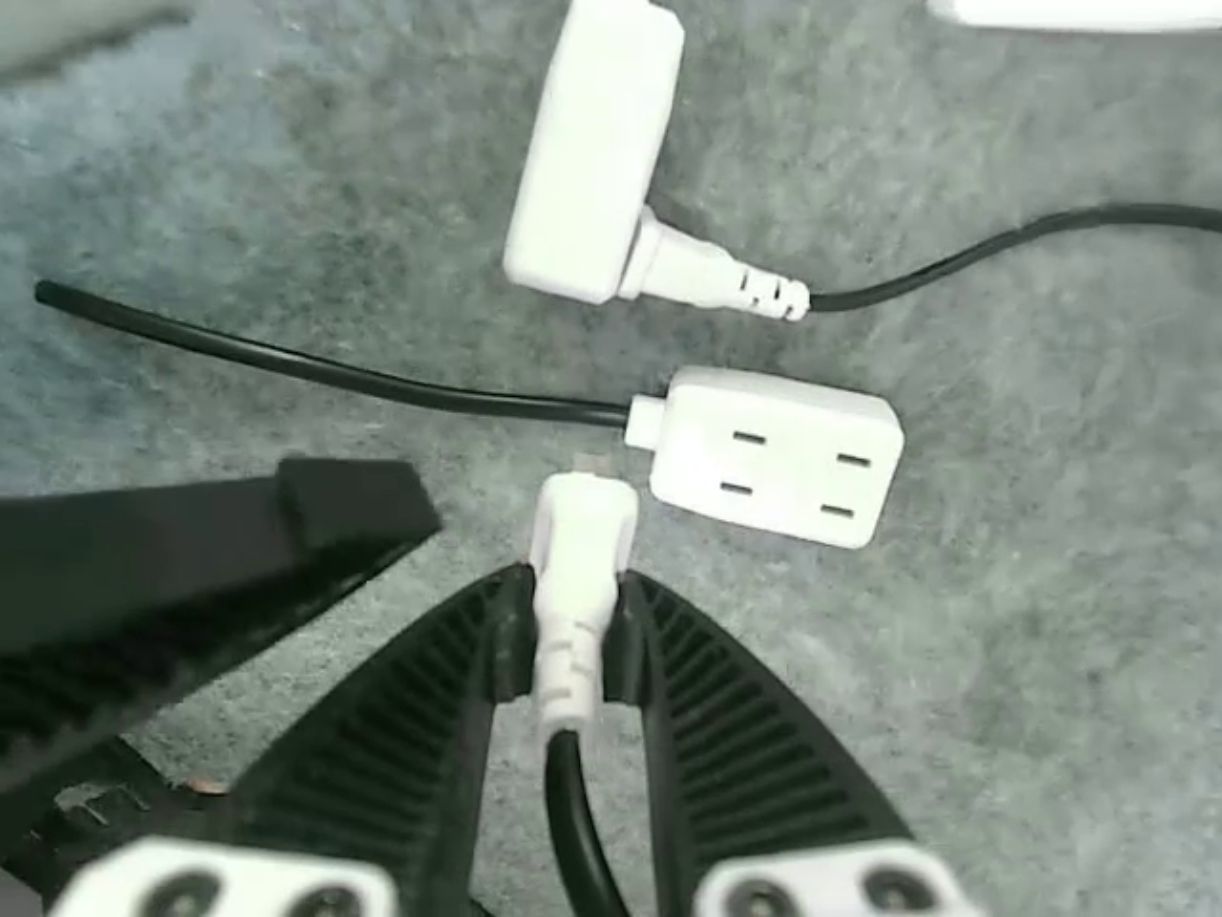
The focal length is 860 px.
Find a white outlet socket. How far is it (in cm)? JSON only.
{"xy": [774, 455], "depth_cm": 18.0}
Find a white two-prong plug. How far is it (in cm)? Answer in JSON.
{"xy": [581, 535], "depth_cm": 12.1}
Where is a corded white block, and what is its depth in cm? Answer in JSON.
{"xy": [596, 149], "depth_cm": 14.5}
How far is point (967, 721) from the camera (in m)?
0.23
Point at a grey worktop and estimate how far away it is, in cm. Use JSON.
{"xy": [1070, 631], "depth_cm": 22.0}
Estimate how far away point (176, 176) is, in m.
0.17
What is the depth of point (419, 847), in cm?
7.3
